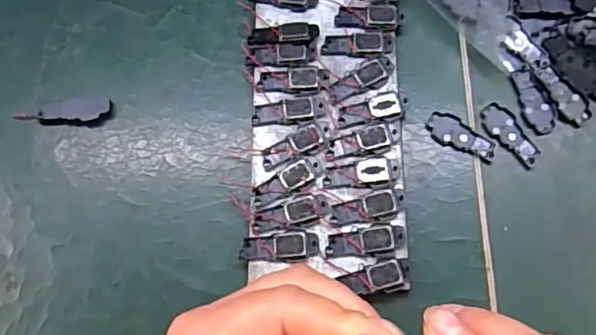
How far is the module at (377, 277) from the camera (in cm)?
27.4
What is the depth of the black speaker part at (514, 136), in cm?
30.2
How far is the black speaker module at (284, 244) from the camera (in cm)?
28.1
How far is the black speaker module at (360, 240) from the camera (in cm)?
28.0
